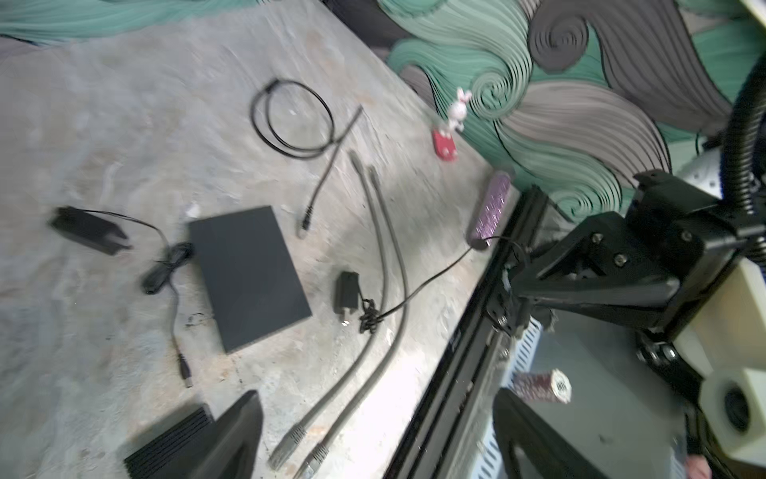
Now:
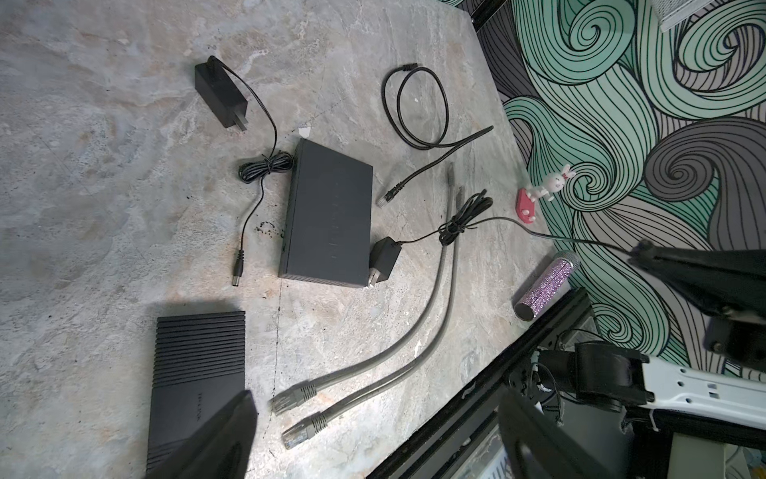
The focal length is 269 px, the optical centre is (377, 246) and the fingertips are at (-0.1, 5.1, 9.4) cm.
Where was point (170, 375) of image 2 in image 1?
out of view
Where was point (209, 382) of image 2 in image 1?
out of view
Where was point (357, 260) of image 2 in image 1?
[292, 297]
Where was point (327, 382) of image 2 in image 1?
[313, 416]
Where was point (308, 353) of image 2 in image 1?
[286, 401]
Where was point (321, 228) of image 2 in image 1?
[244, 291]
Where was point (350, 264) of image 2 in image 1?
[290, 303]
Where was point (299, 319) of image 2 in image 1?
[263, 378]
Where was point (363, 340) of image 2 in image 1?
[333, 360]
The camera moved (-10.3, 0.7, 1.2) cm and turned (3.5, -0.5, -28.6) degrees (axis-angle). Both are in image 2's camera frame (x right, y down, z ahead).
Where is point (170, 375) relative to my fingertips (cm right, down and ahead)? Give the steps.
Match in image 1: out of view, so can't triangulate
Depth ≈ 21.3 cm
Right of the camera ≈ -16.4 cm
Down from the camera ≈ 9.6 cm
From the fingertips = (right, down, depth) - fingertips = (-16.4, 9.6, 21.3) - (-0.1, 5.1, 9.4) = (-16.3, 4.5, 11.9) cm
Between the fingers? no
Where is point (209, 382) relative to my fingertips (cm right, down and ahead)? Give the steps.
Match in image 1: out of view, so can't triangulate
Depth ≈ 22.6 cm
Right of the camera ≈ -14.1 cm
Down from the camera ≈ 10.7 cm
From the fingertips = (right, down, depth) - fingertips = (-14.1, 10.7, 22.6) - (-0.1, 5.1, 9.4) = (-14.0, 5.6, 13.2) cm
Between the fingers? no
